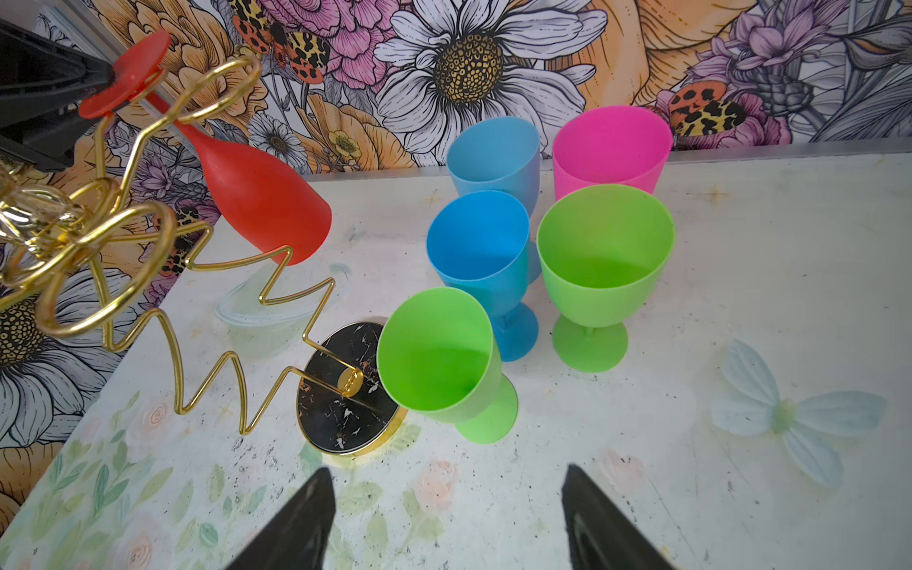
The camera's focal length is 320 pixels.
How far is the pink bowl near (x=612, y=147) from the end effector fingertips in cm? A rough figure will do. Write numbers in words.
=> thirty centimetres
